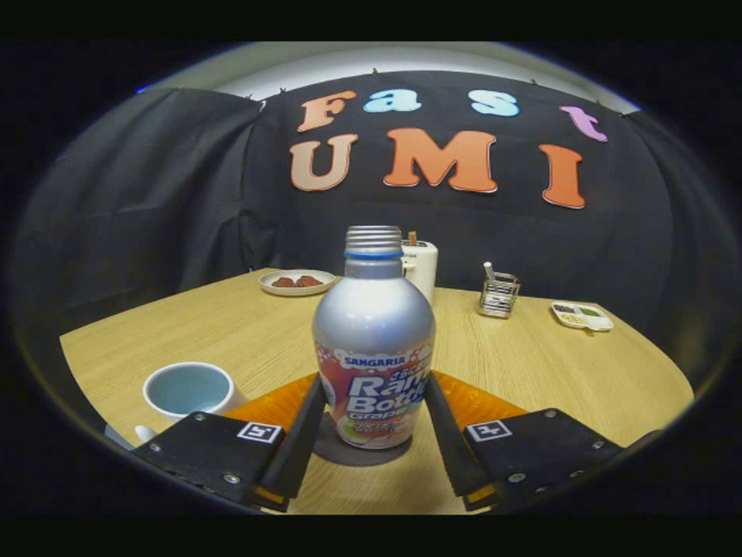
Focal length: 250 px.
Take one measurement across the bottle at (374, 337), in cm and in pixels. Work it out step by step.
True size ~ 6.0 cm
Opposite edges: (314, 337), (433, 337)
Size in pixels = 433 - 314 = 119 px
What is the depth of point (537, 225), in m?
0.662
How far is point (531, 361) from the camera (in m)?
0.334
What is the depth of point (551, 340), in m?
0.396
